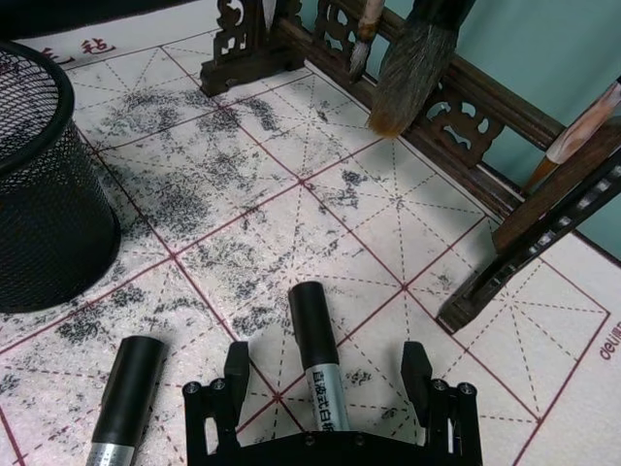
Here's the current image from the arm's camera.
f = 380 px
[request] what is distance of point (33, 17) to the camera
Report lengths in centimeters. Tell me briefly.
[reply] The estimated depth of point (33, 17) from the camera is 33.1 centimeters.
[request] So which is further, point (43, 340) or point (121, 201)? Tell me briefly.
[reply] Depth comparison of point (43, 340) and point (121, 201): the farther is point (121, 201).
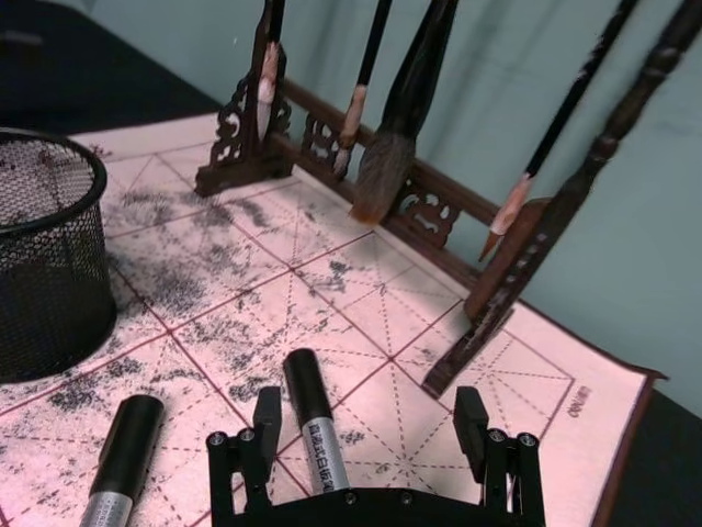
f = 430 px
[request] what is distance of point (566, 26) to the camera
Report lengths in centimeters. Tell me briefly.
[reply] The estimated depth of point (566, 26) from the camera is 30.3 centimeters.
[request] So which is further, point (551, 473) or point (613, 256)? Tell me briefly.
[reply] Depth comparison of point (551, 473) and point (613, 256): the farther is point (613, 256).
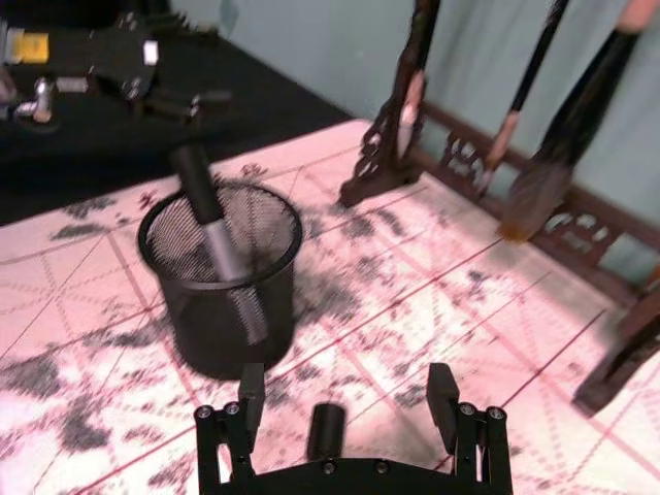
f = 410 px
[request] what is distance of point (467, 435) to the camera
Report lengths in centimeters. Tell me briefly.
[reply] The estimated depth of point (467, 435) from the camera is 13.3 centimeters.
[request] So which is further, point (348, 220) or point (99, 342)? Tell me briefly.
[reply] Depth comparison of point (348, 220) and point (99, 342): the farther is point (348, 220).
